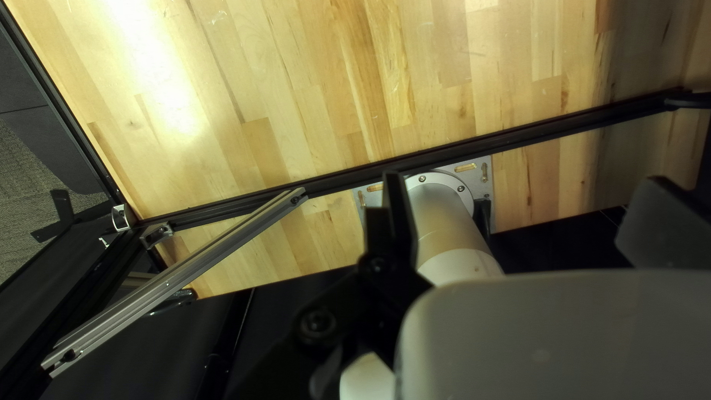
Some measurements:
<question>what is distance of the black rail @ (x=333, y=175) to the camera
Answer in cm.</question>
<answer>51.4 centimeters</answer>
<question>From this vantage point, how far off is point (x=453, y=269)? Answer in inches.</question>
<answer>14.2 inches</answer>
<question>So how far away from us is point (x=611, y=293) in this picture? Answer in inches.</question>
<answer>2.9 inches</answer>
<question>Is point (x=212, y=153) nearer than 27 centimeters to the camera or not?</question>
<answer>No</answer>
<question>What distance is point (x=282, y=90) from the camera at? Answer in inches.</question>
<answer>18.1 inches</answer>
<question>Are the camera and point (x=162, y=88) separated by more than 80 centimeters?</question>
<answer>No</answer>
